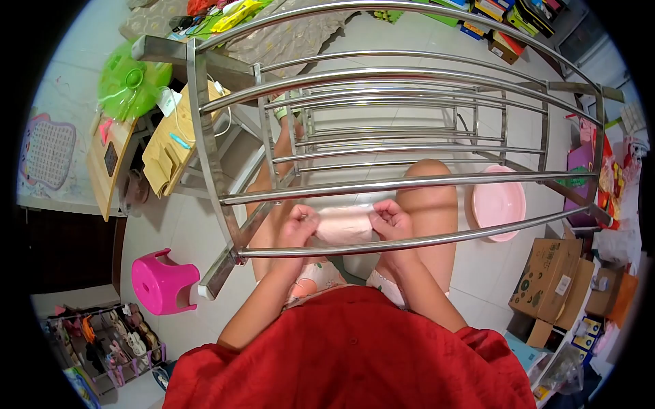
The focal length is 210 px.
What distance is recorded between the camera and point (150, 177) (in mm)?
420

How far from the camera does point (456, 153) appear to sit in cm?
80.7

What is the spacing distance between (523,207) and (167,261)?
186.3 centimetres

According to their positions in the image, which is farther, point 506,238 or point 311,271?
point 506,238

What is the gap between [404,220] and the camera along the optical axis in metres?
0.325

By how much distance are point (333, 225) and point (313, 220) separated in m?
0.033

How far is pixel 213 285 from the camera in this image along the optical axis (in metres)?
0.160

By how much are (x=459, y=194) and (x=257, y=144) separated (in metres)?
0.922

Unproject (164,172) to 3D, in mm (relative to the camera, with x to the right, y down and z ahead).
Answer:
(-469, -87, 419)

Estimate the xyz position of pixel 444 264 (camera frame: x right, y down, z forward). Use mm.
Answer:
(197, 110, 340)

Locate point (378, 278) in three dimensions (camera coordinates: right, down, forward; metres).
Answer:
(0.084, 0.152, 0.409)

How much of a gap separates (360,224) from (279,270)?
14.7 cm

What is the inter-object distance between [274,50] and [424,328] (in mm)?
893

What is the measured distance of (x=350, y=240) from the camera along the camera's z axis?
34.5cm

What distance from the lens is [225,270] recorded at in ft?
0.604

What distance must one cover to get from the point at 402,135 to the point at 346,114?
40.7cm

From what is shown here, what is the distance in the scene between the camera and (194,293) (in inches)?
34.55

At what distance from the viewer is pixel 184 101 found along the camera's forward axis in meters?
0.454

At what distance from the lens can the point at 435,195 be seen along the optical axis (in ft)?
1.101
